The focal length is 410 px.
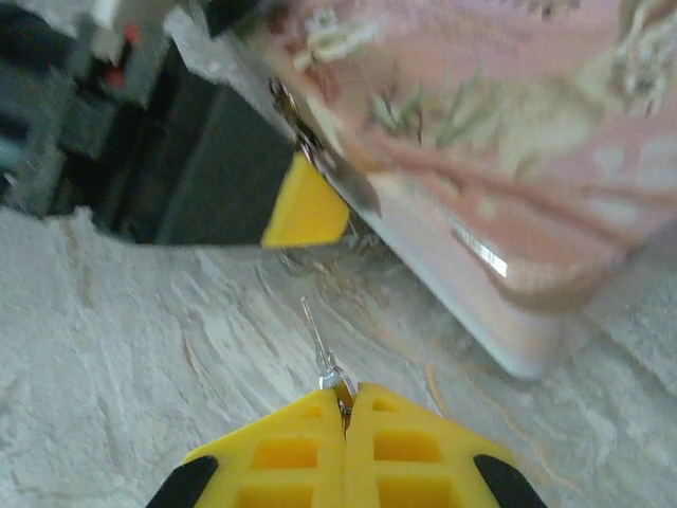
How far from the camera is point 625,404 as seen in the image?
0.160 metres

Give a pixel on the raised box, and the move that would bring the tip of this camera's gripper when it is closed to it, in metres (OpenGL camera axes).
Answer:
(476, 127), offset (0.039, 0.073, -0.028)

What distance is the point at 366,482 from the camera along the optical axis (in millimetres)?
58

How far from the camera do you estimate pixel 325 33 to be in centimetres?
16.4

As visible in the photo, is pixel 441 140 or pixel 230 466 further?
pixel 441 140

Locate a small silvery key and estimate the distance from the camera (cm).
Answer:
(315, 330), 20.5 cm

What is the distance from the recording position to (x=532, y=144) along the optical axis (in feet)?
0.371

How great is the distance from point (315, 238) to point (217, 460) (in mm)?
108

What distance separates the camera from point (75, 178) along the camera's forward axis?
12.4 cm

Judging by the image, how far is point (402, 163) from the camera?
0.121 metres

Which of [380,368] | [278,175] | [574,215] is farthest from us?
[380,368]

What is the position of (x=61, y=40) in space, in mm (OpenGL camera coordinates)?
(-93, 72, -137)

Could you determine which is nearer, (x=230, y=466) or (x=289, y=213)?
(x=230, y=466)

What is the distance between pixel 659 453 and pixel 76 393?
28.3 cm

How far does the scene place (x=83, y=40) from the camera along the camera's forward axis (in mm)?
115

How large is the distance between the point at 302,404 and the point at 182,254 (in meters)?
0.199

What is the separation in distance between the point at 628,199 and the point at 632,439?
0.109m

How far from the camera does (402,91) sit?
0.136 metres

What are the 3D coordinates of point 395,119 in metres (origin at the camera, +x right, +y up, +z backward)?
(0.017, 0.043, -0.130)
